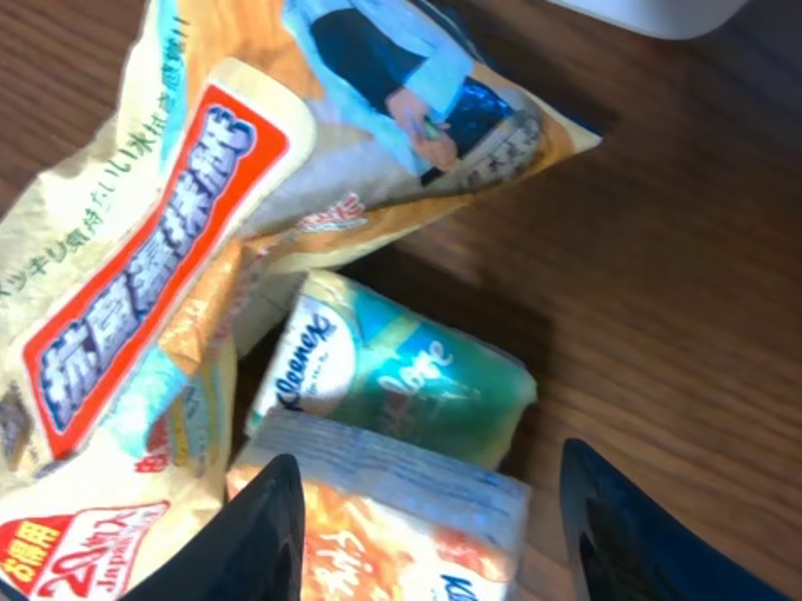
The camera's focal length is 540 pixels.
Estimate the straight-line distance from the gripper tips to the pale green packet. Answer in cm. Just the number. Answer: 6.1
